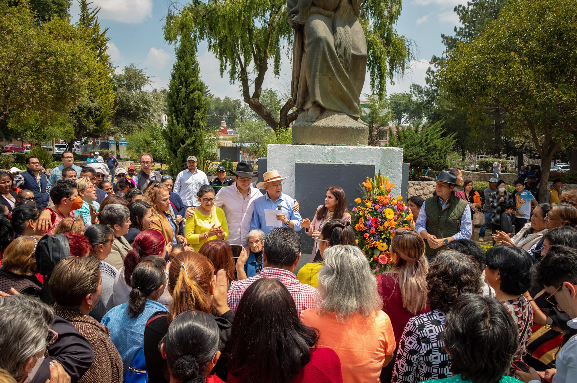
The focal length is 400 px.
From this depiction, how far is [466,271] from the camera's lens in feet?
7.13

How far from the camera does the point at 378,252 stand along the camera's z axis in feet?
13.8

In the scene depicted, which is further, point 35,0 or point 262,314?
point 35,0

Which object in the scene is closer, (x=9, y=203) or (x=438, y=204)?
(x=438, y=204)

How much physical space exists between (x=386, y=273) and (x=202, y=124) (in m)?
14.9

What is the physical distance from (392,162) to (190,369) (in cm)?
443

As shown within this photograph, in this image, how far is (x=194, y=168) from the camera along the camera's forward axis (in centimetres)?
755

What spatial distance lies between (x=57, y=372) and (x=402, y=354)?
161cm

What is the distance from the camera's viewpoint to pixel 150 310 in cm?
229

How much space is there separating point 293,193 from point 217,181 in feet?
15.9

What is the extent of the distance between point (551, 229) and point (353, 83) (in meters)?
3.38

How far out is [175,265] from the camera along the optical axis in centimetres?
230

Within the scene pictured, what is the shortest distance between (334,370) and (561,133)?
48.4 feet

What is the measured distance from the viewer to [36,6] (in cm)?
3209

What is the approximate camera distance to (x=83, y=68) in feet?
59.4

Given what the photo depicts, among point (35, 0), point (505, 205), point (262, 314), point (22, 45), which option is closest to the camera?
point (262, 314)

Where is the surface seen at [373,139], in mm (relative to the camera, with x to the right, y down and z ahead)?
(6277, -3829, 29312)

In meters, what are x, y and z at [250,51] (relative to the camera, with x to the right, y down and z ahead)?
(-1.87, -6.82, 19.45)

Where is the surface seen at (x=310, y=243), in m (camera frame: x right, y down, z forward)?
(0.29, 0.70, 5.36)

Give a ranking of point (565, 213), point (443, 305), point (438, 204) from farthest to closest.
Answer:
point (438, 204) > point (565, 213) > point (443, 305)

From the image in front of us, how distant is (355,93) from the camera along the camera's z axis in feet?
19.4

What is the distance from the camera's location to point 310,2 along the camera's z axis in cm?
563

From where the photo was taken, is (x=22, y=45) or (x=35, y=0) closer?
(x=22, y=45)
